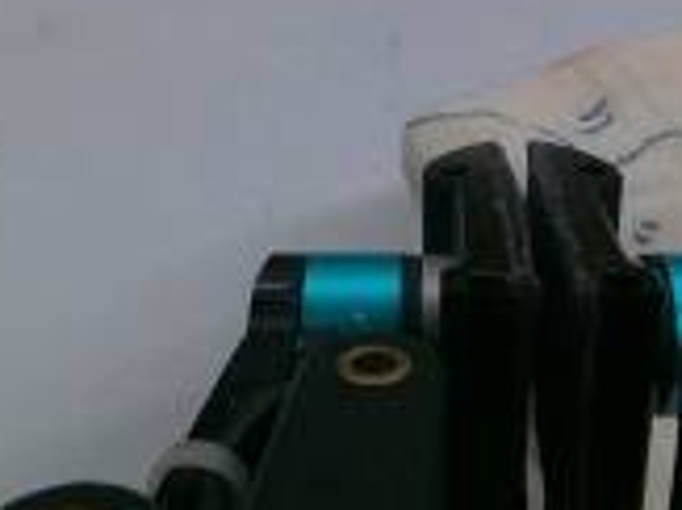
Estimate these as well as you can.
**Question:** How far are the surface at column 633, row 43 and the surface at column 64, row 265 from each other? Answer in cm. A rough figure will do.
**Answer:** 12 centimetres

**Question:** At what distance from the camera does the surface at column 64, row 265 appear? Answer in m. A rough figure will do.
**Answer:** 0.16 metres

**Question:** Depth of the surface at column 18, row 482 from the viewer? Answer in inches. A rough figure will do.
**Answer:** 5 inches

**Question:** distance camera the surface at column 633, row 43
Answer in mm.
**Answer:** 188 millimetres

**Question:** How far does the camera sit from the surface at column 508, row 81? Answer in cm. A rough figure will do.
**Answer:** 18 centimetres

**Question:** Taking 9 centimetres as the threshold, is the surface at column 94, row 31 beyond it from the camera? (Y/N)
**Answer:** Y

